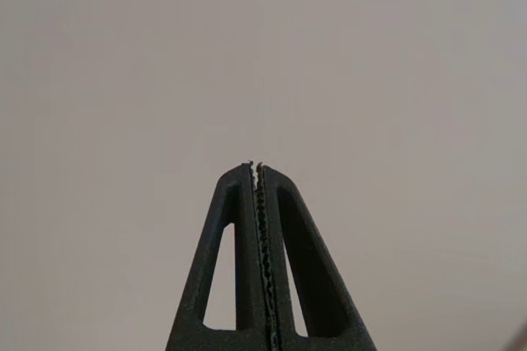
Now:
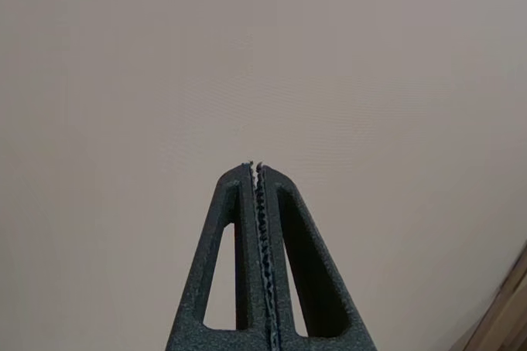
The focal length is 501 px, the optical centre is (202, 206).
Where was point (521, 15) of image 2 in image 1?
[473, 240]
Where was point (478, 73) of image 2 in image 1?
[429, 280]
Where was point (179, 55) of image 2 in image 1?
[141, 256]
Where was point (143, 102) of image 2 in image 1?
[98, 292]
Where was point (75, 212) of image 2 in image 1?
out of view
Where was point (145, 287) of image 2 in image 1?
out of view
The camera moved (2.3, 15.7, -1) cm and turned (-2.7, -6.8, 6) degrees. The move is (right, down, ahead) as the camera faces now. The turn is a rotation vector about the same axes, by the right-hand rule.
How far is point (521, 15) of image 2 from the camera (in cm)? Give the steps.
In image 1: (473, 240)
Lens distortion: too large to triangulate
Depth by eye ≈ 45.2 cm
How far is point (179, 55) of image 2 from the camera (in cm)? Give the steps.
In image 1: (141, 256)
Lens distortion: small
Without the rotation = (141, 256) rotated by (2.7, 6.8, -6) degrees = (205, 235)
Shift in y = 235 - 55 = 180 px
Pixels from centre = 235 - 206 = 29 px
Depth = (focal length × move down - pixels from centre × move ahead) / shift = (501 × 15.7 - 29 × (-1)) / 180 = (7865.7 - (-29)) / 180 = 7894.7 / 180 = 43.9 cm
